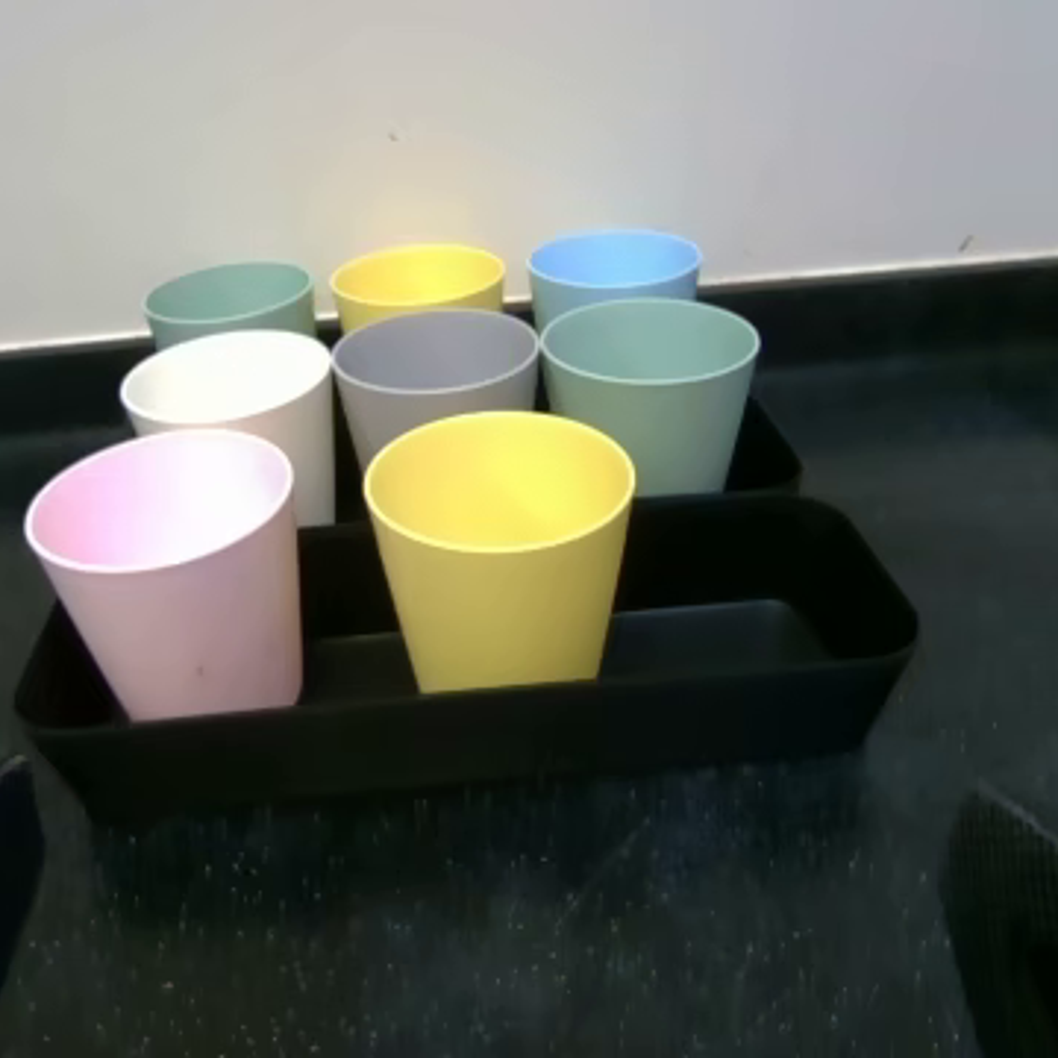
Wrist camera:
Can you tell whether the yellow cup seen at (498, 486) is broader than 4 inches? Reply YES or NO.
NO.
